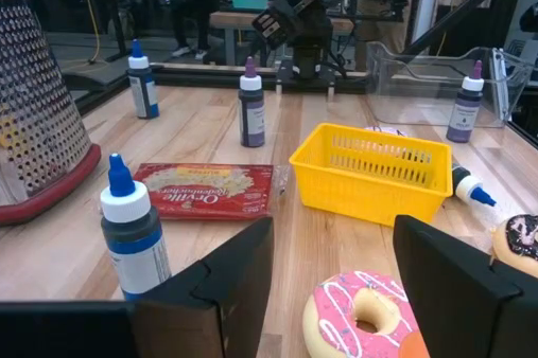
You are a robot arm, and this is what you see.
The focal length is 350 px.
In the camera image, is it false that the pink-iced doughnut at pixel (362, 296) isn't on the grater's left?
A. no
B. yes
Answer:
A
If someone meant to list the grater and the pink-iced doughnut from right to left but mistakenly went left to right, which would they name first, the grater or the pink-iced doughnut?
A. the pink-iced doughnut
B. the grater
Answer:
B
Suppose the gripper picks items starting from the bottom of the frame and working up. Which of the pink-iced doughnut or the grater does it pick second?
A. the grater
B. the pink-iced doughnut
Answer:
A
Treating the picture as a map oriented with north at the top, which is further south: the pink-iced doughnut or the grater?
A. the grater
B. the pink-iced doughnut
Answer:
B
